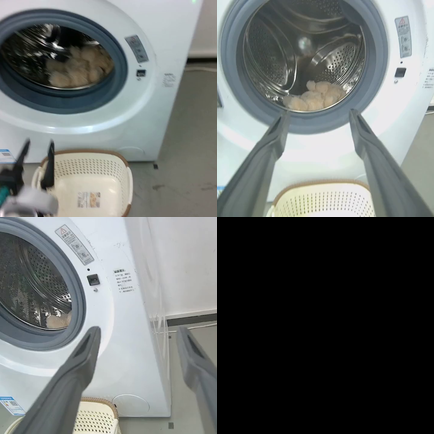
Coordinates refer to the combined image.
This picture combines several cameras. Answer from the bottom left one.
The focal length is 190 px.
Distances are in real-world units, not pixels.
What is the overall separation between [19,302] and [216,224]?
31.10 inches

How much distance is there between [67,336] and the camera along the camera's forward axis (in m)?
0.499

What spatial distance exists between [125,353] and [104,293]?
0.155 m

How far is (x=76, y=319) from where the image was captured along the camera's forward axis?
0.456 meters

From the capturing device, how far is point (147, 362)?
0.452m

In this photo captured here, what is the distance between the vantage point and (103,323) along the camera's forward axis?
44.3 centimetres

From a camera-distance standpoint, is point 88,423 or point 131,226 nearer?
point 131,226

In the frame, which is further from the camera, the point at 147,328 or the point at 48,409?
the point at 147,328

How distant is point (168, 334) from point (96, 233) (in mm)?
733

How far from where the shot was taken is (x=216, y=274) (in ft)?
2.583

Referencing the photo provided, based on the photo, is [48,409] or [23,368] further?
[23,368]

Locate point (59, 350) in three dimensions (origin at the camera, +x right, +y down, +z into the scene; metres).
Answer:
(-0.134, 0.069, 0.538)

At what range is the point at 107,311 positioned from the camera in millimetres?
420

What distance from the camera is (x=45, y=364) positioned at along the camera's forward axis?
22.85 inches

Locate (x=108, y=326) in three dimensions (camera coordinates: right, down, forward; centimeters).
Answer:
(0.1, 0.3, 43.5)

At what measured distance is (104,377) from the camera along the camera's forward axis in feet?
1.708

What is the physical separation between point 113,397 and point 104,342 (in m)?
0.198
